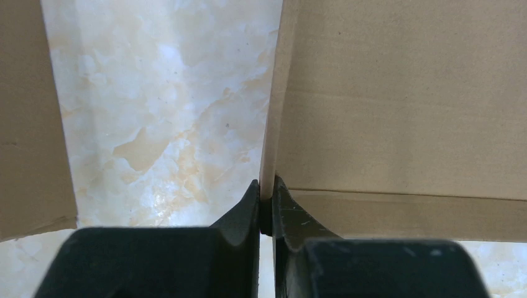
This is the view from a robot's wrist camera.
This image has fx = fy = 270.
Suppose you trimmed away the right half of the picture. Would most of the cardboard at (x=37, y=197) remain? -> yes
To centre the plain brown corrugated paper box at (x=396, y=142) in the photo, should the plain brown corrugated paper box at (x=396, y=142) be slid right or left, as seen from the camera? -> left
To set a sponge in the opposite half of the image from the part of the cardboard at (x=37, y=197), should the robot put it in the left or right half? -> right
